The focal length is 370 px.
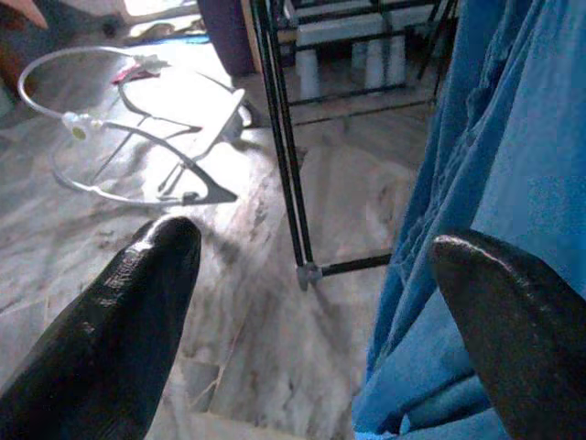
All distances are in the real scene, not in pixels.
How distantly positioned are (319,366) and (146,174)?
0.808m

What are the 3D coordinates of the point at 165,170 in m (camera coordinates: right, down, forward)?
(-0.405, -0.159, 1.177)

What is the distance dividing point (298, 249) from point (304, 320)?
0.504 feet

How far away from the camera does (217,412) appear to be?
69.3cm

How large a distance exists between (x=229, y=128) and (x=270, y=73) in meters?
0.416

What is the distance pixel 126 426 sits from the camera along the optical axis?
0.065 metres

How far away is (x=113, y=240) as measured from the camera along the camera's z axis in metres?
1.001

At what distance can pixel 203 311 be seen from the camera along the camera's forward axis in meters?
0.837

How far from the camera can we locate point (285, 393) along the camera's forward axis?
0.702m

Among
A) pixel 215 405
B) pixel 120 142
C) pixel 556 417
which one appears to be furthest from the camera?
pixel 120 142

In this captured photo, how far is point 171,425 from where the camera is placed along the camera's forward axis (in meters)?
0.685

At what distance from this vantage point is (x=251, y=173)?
3.676 feet

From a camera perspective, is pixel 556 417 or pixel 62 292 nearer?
pixel 556 417

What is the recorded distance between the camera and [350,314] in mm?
796

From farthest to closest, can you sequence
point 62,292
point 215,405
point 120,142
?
point 120,142
point 62,292
point 215,405

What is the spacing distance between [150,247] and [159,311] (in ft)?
0.043

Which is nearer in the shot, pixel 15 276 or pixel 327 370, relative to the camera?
pixel 327 370

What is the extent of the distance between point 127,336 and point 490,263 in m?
0.071

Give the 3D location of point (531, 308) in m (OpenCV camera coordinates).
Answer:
(0.043, 0.016, 0.066)

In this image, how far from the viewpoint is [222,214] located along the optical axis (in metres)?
1.024

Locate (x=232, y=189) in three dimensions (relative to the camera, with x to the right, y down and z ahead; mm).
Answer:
(-178, -90, 1087)

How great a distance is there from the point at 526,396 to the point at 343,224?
0.892 metres

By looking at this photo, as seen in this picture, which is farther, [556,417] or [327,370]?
[327,370]
